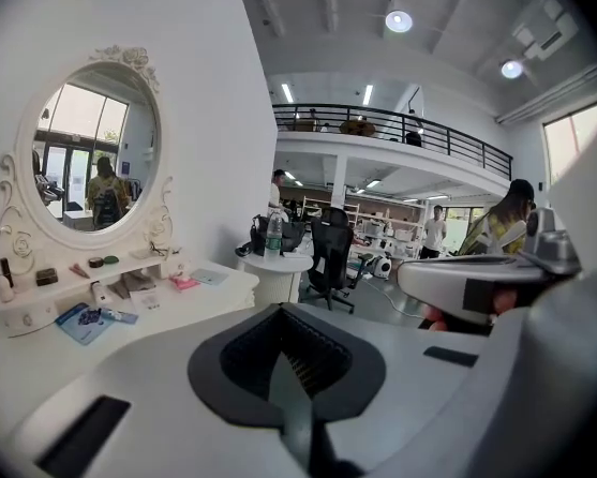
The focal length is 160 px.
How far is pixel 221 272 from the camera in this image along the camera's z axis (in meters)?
0.682

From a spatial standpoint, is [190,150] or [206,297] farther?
[190,150]

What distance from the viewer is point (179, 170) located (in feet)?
1.888

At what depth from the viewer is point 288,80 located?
3.591 meters

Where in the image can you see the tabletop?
[46,330]

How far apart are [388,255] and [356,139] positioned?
2.480 m

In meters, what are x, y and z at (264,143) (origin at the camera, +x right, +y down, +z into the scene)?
(-0.329, -0.962, 1.435)

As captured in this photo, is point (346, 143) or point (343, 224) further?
point (346, 143)

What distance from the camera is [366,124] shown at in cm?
319.1

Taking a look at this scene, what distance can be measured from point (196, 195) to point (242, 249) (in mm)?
446

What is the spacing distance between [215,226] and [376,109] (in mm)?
4311

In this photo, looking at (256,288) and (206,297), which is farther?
(256,288)

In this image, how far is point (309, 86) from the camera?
12.509ft

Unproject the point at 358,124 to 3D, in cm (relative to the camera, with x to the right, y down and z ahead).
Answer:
(147.0, -263.2, 321.1)

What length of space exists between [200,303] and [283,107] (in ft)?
14.801

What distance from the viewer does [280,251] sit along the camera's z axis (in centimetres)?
110.7

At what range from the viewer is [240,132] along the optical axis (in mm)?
985

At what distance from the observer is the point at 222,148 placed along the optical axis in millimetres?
839
